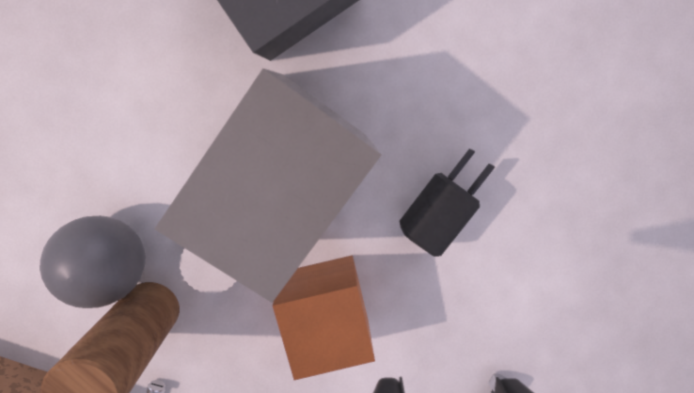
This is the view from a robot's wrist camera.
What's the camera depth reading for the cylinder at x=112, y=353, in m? approx. 0.183 meters
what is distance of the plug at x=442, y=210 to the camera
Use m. approx. 0.214 meters
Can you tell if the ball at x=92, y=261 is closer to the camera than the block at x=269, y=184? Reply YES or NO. NO
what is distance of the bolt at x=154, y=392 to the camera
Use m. approx. 0.247 meters
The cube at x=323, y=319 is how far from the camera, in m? approx. 0.209 meters
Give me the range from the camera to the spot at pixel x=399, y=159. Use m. approx. 0.233 meters
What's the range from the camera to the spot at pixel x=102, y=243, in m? approx. 0.201 meters
